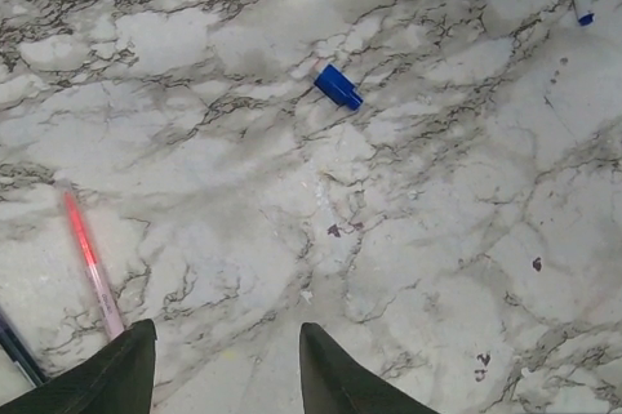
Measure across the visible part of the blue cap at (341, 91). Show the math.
True size: about 3.4 cm
Edge pixels: (321, 72), (359, 107)
Size in pixels = sqrt((359 - 321)^2 + (107 - 72)^2) = 52 px
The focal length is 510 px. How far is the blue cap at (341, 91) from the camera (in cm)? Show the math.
Distance from the camera = focal length * true size / size in pixels = 510 * 3.4 / 52 = 33.3 cm
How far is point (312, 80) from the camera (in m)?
0.335
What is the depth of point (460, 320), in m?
0.342
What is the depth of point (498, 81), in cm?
36.2
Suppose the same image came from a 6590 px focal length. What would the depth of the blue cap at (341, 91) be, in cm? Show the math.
Distance from the camera = focal length * true size / size in pixels = 6590 * 3.4 / 52 = 430.9 cm
